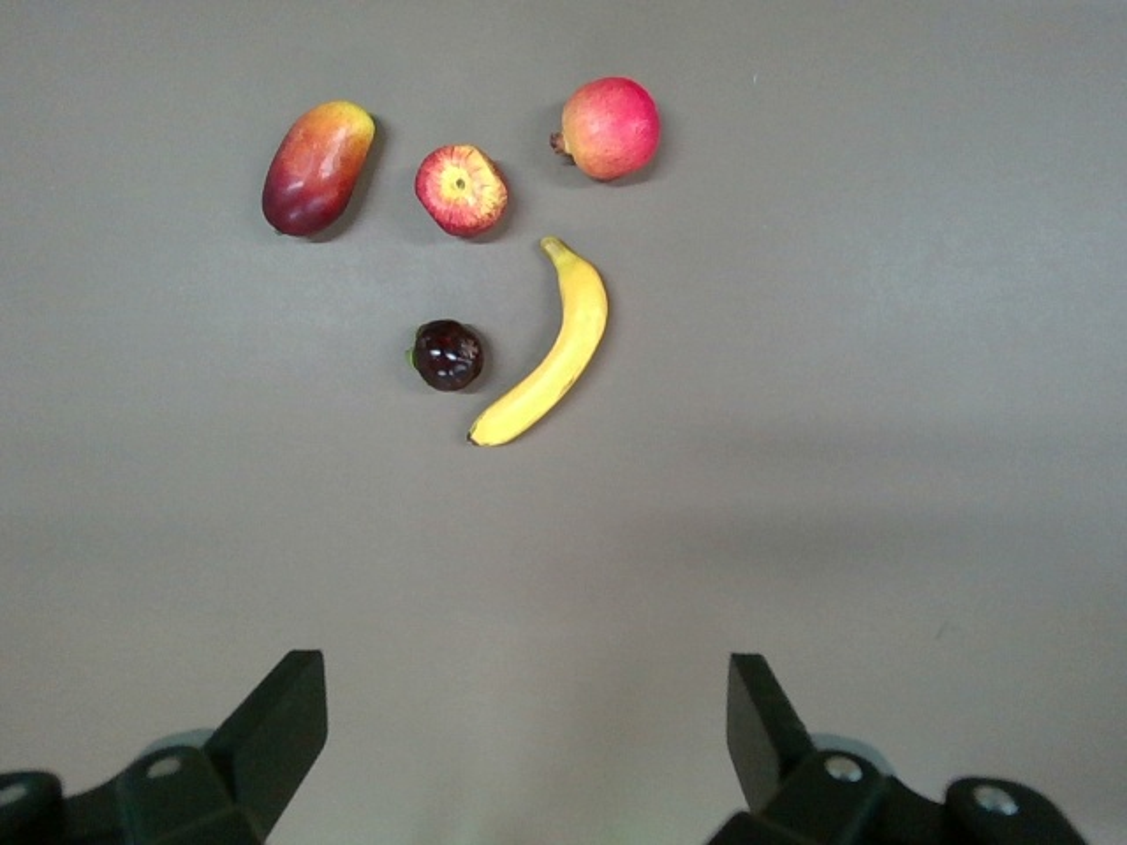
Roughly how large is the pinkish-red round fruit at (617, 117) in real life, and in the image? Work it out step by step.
Actual size ≈ 7.4 cm
Edges: (581, 167), (641, 87)
Size in the image = √((641 − 581)² + (167 − 87)²) = 100 px
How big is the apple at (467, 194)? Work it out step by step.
Actual size ≈ 7.2 cm
Edges: (428, 155), (496, 223)
Size in the image = √((496 − 428)² + (223 − 155)²) = 96 px
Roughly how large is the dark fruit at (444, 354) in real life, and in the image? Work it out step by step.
Actual size ≈ 6.0 cm
Edges: (411, 354), (483, 354)
Size in the image = 483 − 411 = 72 px
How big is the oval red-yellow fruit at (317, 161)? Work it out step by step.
Actual size ≈ 11.5 cm
Edges: (289, 234), (342, 101)
Size in the image = √((342 − 289)² + (234 − 101)²) = 143 px
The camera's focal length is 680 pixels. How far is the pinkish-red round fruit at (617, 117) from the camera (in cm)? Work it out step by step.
Distance = focal length × actual size / size in the image = 680 × 7.4 / 100 = 50.3 cm
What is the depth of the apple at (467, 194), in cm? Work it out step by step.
Distance = focal length × actual size / size in the image = 680 × 7.2 / 96 = 51.0 cm
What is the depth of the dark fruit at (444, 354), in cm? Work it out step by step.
Distance = focal length × actual size / size in the image = 680 × 6.0 / 72 = 56.7 cm
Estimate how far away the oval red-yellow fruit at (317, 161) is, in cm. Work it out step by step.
Distance = focal length × actual size / size in the image = 680 × 11.5 / 143 = 54.7 cm
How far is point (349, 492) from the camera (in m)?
0.633
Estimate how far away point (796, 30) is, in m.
0.572
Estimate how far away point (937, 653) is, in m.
0.639
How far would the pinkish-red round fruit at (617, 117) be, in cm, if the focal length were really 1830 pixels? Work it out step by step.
Distance = focal length × actual size / size in the image = 1830 × 7.4 / 100 = 135.4 cm
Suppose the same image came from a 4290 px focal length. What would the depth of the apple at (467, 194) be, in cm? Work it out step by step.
Distance = focal length × actual size / size in the image = 4290 × 7.2 / 96 = 321.8 cm
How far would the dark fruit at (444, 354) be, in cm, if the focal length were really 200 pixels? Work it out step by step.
Distance = focal length × actual size / size in the image = 200 × 6.0 / 72 = 16.7 cm
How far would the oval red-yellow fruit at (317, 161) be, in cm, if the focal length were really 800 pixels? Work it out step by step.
Distance = focal length × actual size / size in the image = 800 × 11.5 / 143 = 64.3 cm
